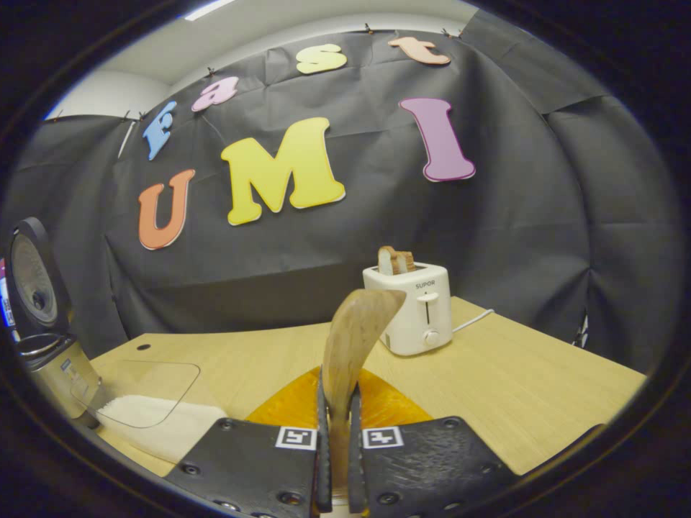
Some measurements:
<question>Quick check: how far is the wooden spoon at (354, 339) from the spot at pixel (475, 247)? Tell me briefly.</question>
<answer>About 598 millimetres.</answer>
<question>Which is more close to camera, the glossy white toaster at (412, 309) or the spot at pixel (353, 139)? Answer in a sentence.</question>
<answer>I'd say the glossy white toaster at (412, 309).</answer>
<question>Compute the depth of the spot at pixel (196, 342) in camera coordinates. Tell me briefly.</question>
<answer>Roughly 541 millimetres from the viewpoint.</answer>
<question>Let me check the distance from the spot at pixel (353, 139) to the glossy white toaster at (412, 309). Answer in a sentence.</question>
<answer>That's roughly 508 millimetres.</answer>
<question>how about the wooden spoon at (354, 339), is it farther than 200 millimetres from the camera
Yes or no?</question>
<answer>No.</answer>
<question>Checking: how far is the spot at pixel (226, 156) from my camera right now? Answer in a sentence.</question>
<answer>I'd estimate 628 millimetres.</answer>
